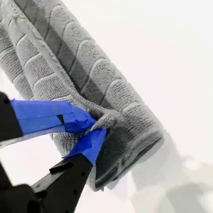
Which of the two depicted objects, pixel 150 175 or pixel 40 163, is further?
pixel 40 163

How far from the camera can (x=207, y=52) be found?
11.8 centimetres

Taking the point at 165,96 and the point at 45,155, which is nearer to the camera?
the point at 165,96

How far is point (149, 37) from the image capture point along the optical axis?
0.457 ft

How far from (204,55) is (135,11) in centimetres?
6.0

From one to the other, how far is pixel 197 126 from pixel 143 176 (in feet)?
0.190

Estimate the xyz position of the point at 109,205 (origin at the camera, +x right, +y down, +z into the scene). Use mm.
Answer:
(3, 87, 176)

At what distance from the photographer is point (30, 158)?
0.243 metres

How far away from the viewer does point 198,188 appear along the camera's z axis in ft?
0.425

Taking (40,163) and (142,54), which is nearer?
(142,54)

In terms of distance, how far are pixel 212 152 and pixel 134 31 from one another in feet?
0.321

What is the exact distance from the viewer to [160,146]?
0.466 feet

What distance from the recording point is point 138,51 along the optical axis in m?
0.146

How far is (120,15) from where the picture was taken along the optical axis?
6.01 inches

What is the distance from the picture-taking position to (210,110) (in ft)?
0.393

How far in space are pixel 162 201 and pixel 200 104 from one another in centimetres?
7.7

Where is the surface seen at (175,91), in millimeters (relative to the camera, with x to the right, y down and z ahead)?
(46, -10, 132)

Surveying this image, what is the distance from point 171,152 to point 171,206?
40mm

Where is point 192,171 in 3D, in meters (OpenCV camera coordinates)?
(0.057, 0.044, 0.131)

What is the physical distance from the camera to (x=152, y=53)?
0.139 m

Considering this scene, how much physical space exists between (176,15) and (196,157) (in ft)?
0.305
